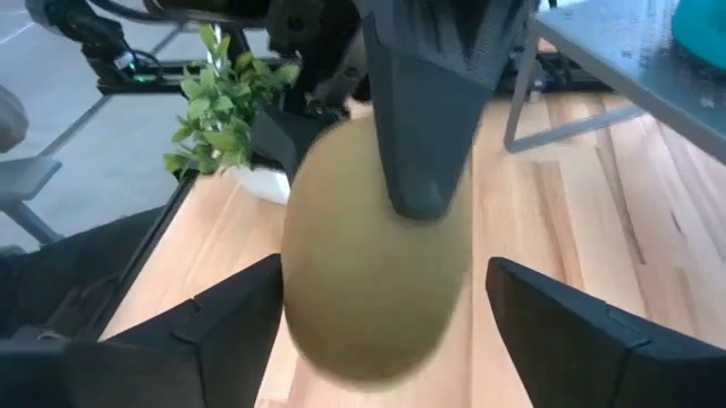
**Question:** Camera-wise, the spot at pixel column 564, row 314 or the spot at pixel column 66, row 95, which is closer?
**Answer:** The spot at pixel column 564, row 314.

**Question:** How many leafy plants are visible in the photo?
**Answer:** There is one leafy plant visible.

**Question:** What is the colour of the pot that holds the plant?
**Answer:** The pot is white.

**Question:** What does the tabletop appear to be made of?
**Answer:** Light-coloured wood.

